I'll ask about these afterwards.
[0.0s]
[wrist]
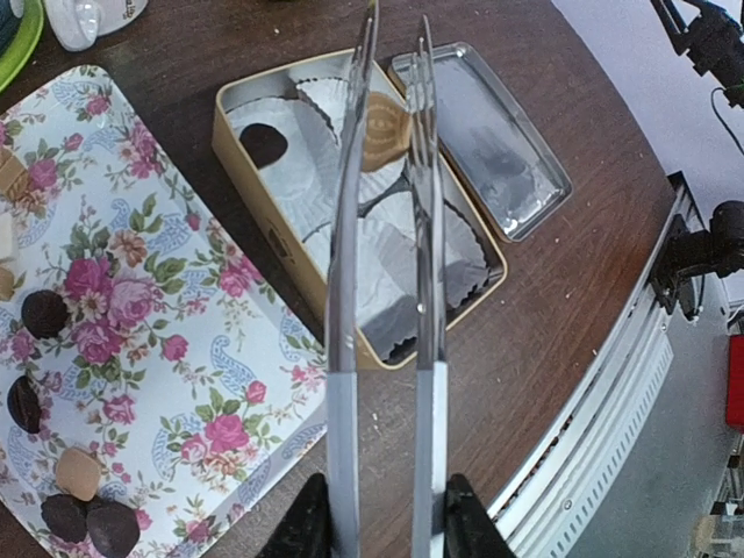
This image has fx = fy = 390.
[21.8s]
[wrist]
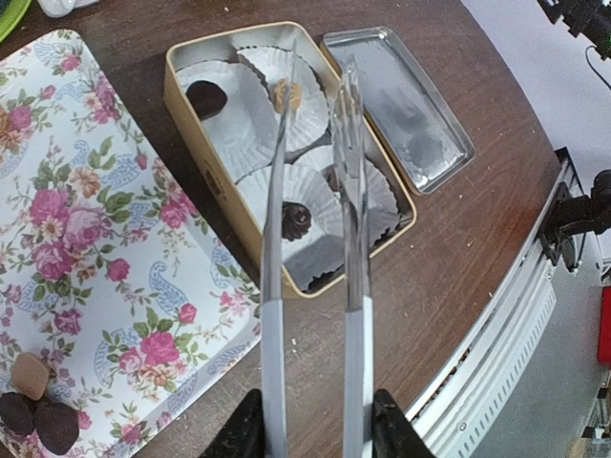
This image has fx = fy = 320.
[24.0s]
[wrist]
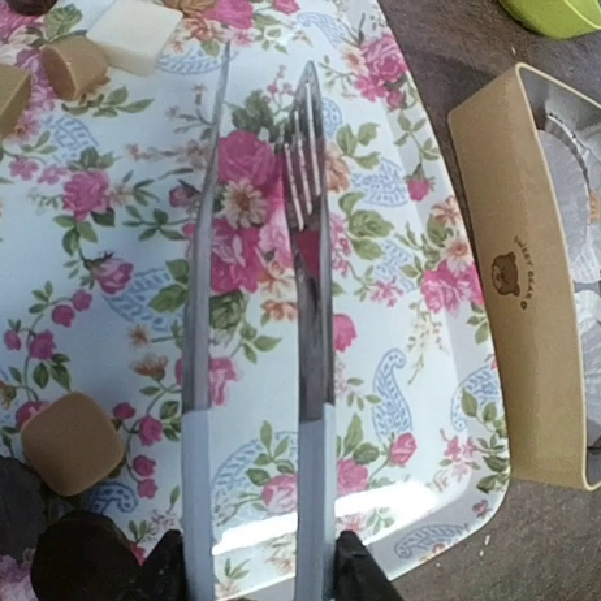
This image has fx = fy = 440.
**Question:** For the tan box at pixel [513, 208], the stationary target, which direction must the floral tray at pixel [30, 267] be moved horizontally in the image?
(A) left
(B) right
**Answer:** B

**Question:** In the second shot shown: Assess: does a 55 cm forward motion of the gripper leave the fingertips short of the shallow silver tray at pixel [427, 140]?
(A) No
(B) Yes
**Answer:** A

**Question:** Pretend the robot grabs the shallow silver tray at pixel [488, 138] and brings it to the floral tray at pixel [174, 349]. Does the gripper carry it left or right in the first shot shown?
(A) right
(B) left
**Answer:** B

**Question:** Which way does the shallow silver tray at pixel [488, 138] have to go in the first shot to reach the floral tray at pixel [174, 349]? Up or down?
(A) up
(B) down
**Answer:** B

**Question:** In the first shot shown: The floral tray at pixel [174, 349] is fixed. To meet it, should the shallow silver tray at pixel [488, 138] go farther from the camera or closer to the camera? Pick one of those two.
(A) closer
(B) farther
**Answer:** A

